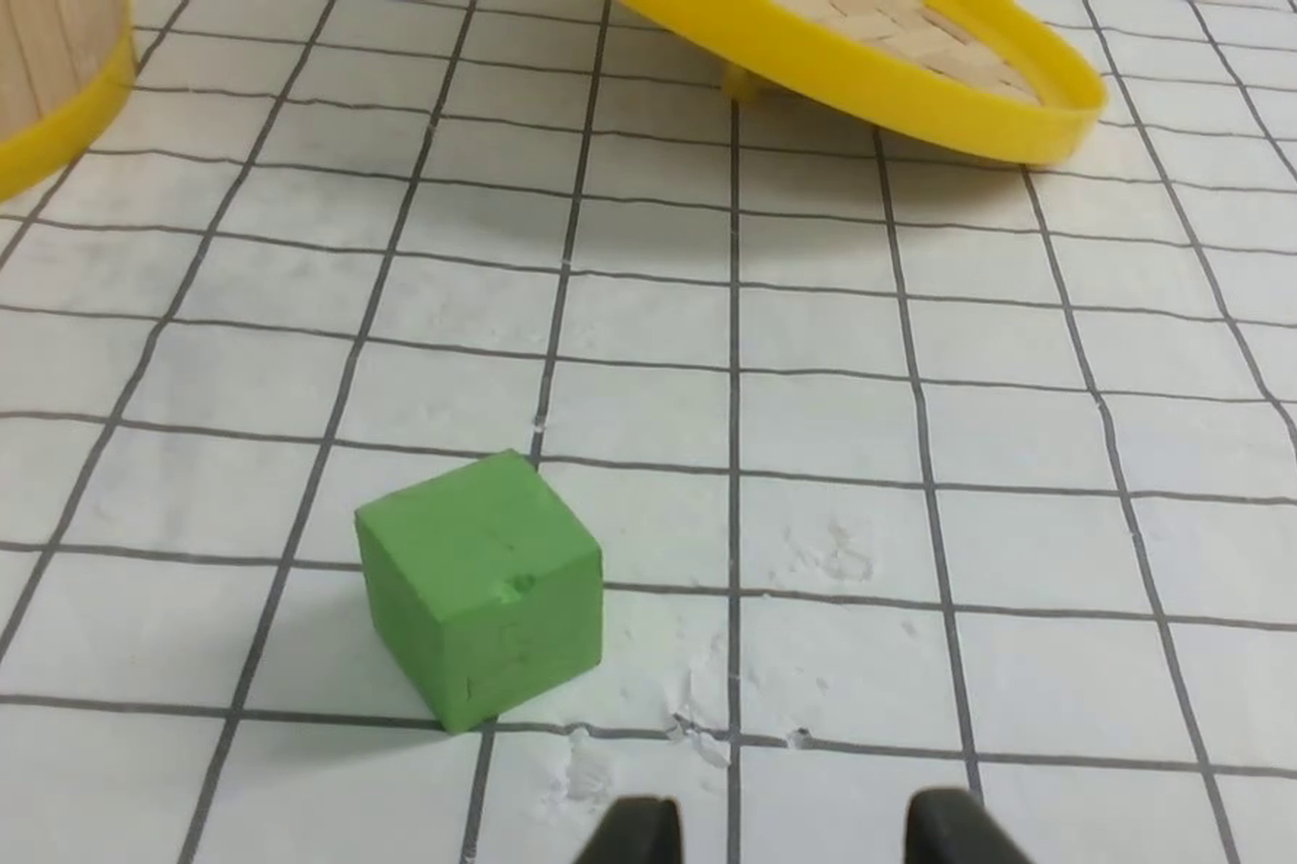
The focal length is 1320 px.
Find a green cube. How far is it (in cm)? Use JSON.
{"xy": [480, 552], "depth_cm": 24.0}
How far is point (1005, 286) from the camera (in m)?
0.38
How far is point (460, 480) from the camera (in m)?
0.25
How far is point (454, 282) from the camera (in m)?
0.36
